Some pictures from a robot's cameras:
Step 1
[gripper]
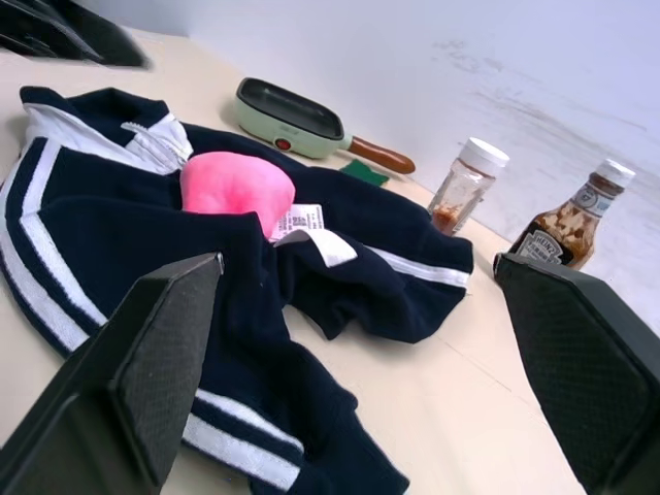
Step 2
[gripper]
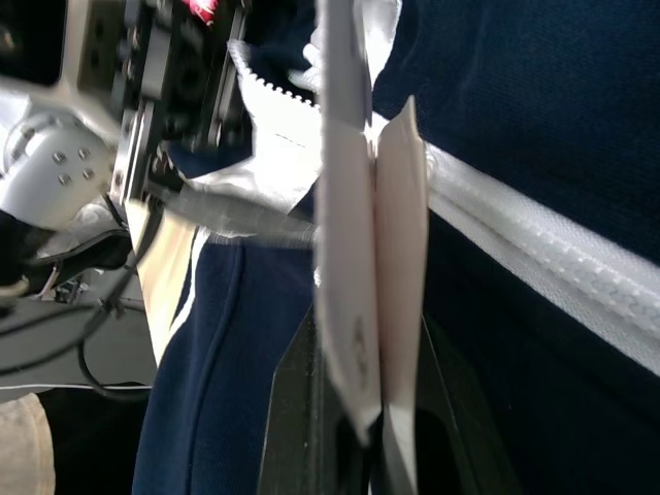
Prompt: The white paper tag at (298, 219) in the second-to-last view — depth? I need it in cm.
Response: 37.2

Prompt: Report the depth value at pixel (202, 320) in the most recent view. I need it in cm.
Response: 14.5

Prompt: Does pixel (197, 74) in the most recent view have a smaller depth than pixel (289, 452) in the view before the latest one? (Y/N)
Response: Y

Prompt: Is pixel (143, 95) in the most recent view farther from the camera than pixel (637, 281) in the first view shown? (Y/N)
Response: N

